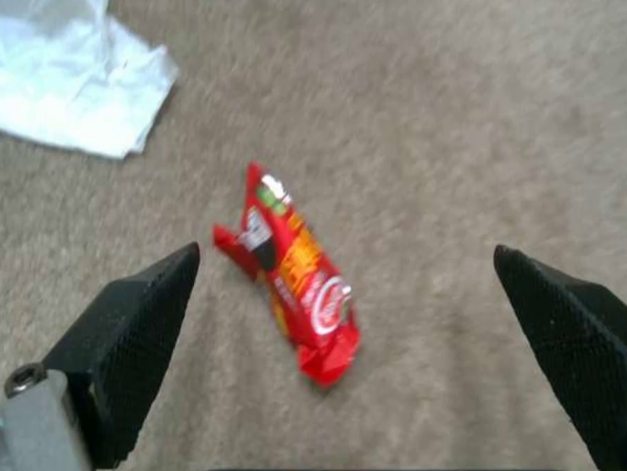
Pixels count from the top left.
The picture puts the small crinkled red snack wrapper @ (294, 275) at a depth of 0.143 metres.
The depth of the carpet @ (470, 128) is 0.201 metres.
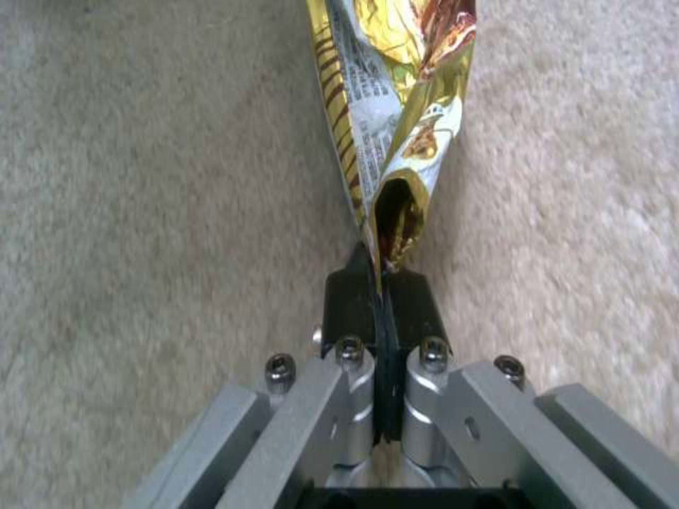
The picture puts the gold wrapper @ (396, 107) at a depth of 0.132 metres.
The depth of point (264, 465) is 0.061 metres.
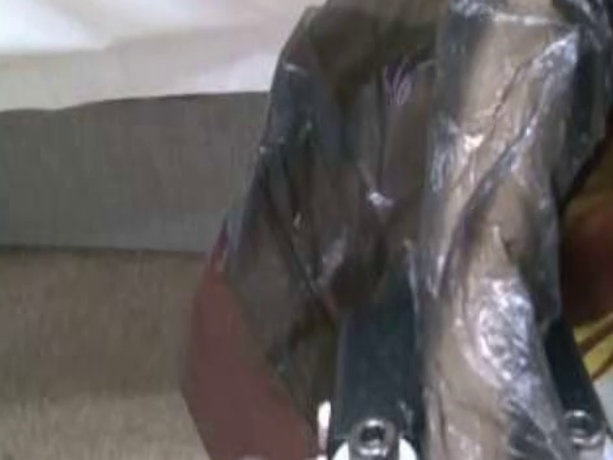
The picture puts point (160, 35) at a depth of 0.285 metres.
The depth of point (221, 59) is 0.301 metres.
